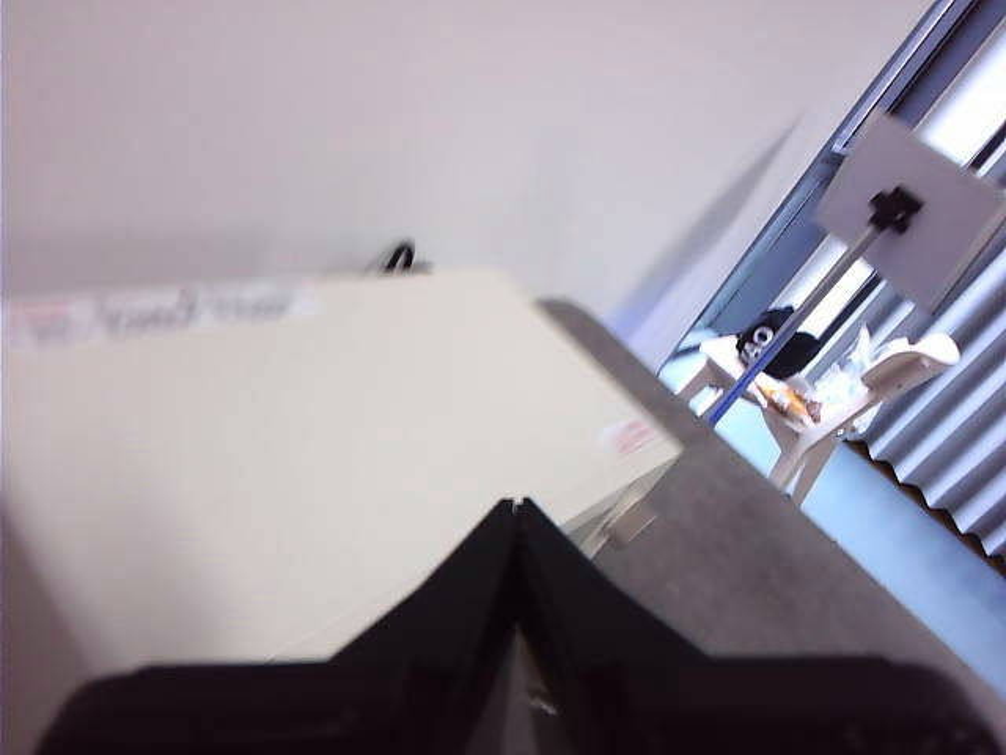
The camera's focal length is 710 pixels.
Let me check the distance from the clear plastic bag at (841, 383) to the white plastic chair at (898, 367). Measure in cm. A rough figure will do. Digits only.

23

